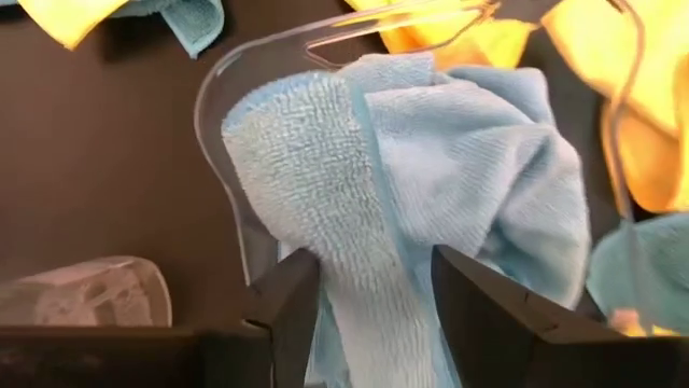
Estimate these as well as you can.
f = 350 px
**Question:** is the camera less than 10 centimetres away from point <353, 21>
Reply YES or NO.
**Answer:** NO

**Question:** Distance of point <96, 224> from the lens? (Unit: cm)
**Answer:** About 25.7 centimetres from the camera.

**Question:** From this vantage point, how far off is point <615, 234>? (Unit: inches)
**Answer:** Maybe 8.7 inches.

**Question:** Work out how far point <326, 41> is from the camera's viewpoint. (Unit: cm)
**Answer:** Around 23.9 centimetres.

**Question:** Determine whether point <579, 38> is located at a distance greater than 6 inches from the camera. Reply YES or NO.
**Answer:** YES

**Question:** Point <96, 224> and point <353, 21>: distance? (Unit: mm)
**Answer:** Close to 237 millimetres.

